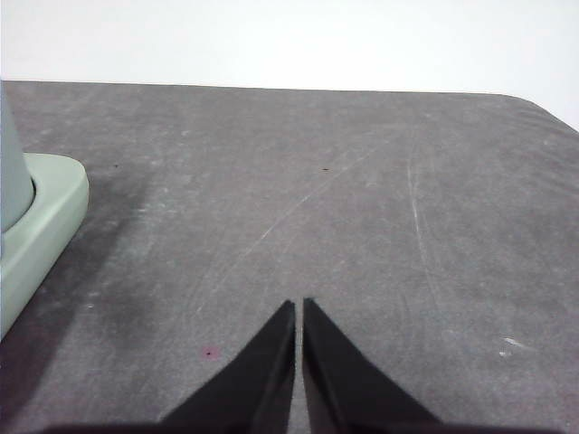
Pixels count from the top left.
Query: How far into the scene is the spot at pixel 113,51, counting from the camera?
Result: 640 mm
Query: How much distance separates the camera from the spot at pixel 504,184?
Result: 440 mm
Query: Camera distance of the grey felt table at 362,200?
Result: 399 mm
